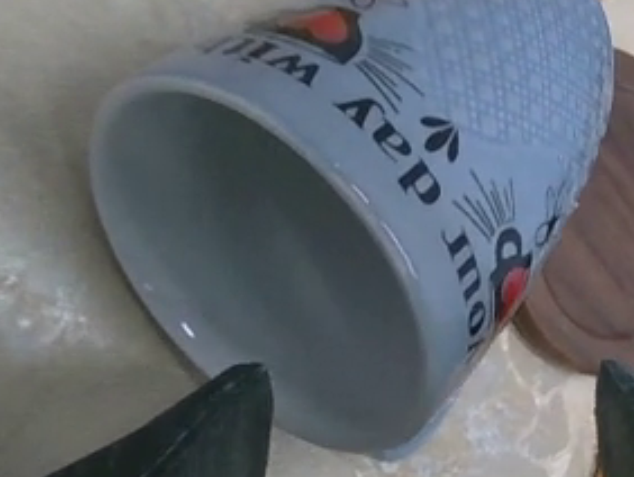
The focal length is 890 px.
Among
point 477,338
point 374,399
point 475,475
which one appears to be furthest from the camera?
point 475,475

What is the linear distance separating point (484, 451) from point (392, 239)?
0.391 feet

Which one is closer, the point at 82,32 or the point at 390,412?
the point at 390,412

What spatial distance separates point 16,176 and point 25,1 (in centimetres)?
3.0

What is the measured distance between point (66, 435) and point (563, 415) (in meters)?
0.130

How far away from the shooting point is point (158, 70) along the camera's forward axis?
125mm

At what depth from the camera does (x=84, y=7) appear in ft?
0.539

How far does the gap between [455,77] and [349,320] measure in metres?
0.051

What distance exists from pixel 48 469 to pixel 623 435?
9.8 cm

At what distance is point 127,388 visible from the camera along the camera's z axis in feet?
0.544

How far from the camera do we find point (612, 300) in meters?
0.232

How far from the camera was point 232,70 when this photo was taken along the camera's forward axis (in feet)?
0.393

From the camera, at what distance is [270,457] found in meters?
0.181

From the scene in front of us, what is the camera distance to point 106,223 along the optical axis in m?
0.156

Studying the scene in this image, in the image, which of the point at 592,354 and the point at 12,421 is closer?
the point at 12,421

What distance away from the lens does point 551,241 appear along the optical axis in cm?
14.3

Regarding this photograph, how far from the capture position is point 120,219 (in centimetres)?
15.6

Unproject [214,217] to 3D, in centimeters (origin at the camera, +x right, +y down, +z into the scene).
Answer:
(-1.8, -0.4, 16.2)

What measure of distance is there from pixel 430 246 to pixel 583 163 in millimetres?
50

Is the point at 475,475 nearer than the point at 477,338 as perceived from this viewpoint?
No

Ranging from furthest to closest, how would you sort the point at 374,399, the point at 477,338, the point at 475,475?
the point at 475,475
the point at 374,399
the point at 477,338

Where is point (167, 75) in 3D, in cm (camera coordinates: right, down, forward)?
(-2.0, -2.2, 12.3)

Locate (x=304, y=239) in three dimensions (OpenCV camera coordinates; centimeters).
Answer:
(-0.2, 0.0, 16.4)
